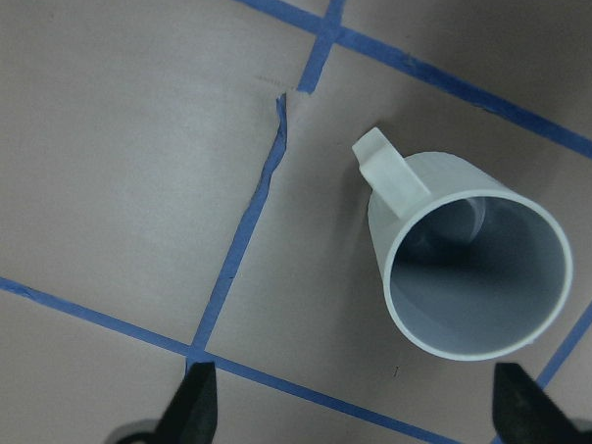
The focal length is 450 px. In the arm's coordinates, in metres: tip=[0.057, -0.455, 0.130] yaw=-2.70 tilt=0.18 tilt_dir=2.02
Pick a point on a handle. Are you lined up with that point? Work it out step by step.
Handle: at (384, 169)
Where the gripper would land: (335, 234)
Offset right in the picture ≈ 0.020 m
Offset up in the picture ≈ 0.060 m
Picture right, in the arm's axes = (cos(yaw), sin(yaw)) = (cos(-2.70), sin(-2.70)) = (-0.904, -0.427)
Picture up, in the arm's axes = (-sin(yaw), cos(yaw)) = (0.427, -0.904)
Move = offset right × picture right + offset up × picture up = 0.020 × (-0.904, -0.427) + 0.060 × (0.427, -0.904) = (0.008, -0.063) m
New position = tip + move = (0.057, -0.455) + (0.008, -0.063) = (0.065, -0.518) m
Distance to move = √(0.008² + (-0.063)²) = 0.064 m
Lined up (within 0.02 m)? 0.064 ≥ 0.02, so no
